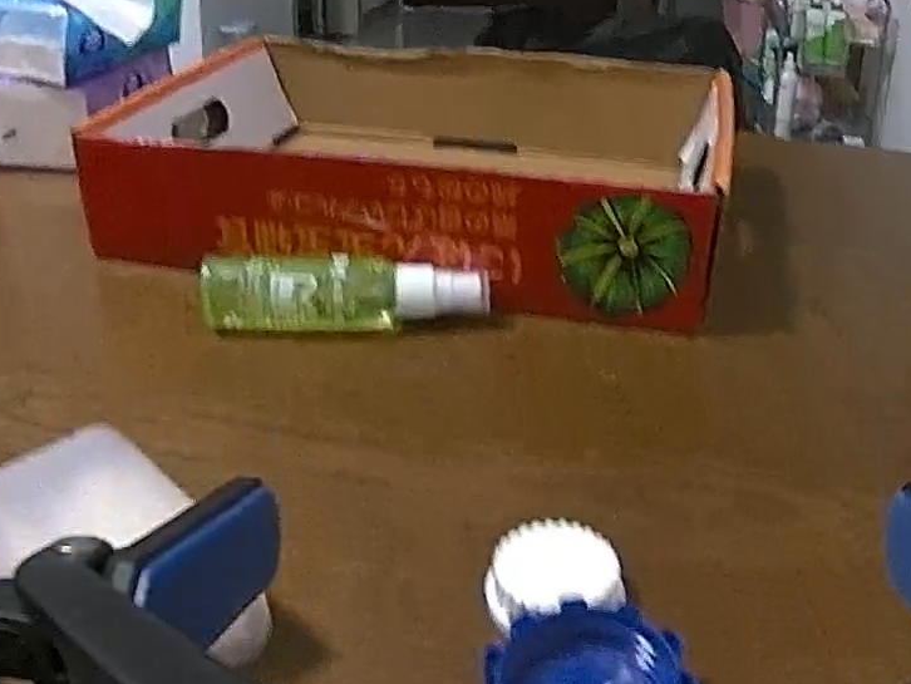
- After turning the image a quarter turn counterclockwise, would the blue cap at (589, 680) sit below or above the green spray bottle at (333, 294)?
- above
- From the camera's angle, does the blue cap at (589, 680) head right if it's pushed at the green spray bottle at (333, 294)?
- no
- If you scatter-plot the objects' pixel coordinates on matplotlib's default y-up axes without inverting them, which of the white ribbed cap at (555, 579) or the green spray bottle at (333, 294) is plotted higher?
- the white ribbed cap
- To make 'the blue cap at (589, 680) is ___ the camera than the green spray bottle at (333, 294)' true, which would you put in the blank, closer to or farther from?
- closer to
